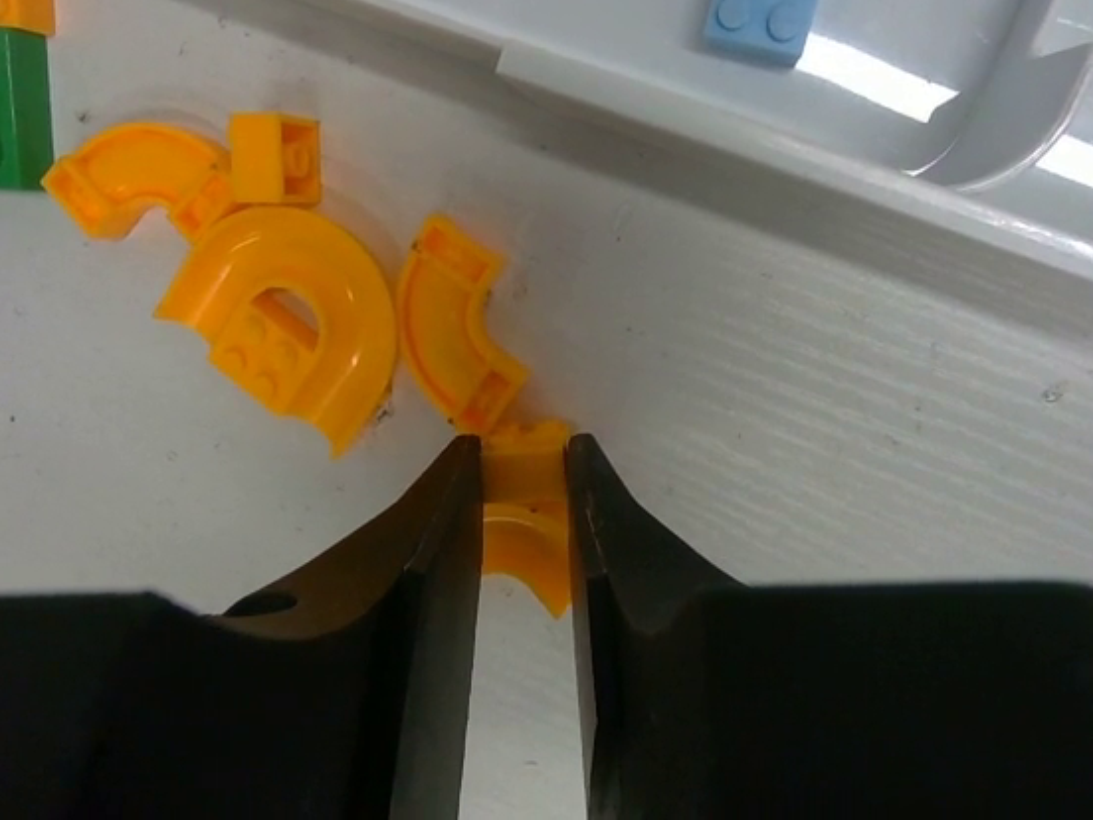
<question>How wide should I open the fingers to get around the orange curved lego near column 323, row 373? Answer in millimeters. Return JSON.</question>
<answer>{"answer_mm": 46}</answer>
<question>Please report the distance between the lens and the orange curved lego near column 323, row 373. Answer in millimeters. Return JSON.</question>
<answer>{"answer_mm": 154}</answer>
